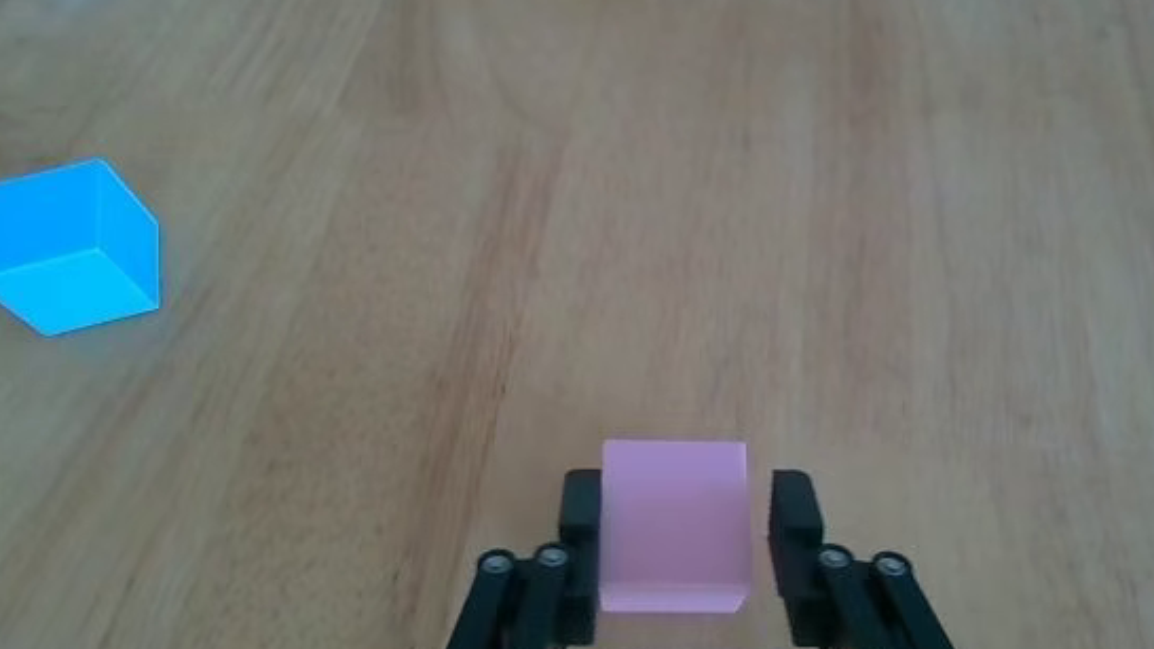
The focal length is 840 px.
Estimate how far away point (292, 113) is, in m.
0.265
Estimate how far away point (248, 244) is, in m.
0.239
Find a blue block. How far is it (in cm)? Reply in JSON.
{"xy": [66, 237], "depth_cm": 20.3}
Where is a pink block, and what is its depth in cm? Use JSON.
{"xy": [677, 495], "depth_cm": 16.9}
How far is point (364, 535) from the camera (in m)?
0.196
